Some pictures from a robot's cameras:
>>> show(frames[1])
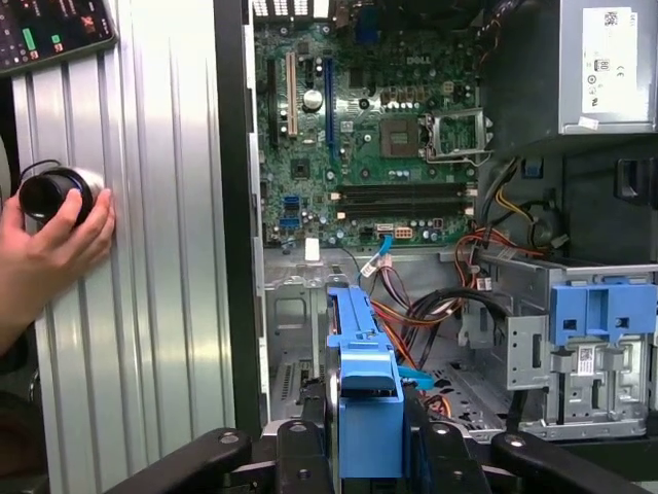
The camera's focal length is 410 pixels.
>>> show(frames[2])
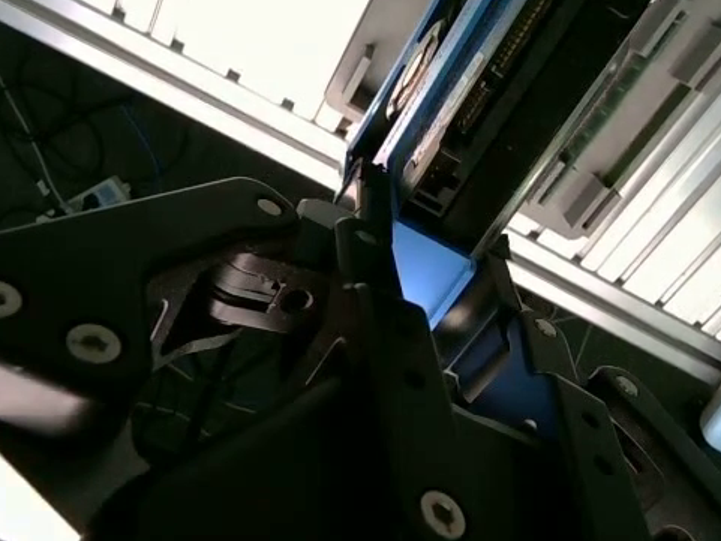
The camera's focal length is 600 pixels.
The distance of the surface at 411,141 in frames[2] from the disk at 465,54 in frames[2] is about 24 millimeters.
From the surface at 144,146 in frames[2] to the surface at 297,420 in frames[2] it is 1326 millimeters.
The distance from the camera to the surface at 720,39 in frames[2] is 337 millimeters.
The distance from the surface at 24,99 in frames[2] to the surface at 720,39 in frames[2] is 1315 millimeters.
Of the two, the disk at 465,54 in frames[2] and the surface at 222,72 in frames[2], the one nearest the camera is the disk at 465,54 in frames[2].
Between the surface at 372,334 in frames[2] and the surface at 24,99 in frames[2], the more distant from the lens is the surface at 24,99 in frames[2].
